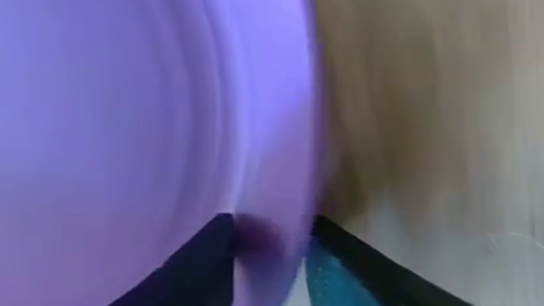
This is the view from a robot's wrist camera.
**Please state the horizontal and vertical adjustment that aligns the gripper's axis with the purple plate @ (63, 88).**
It's 5.7 centimetres to the left and 3.3 centimetres up in the gripper's frame.

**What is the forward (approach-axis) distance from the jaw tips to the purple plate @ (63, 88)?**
It's 2.0 centimetres.

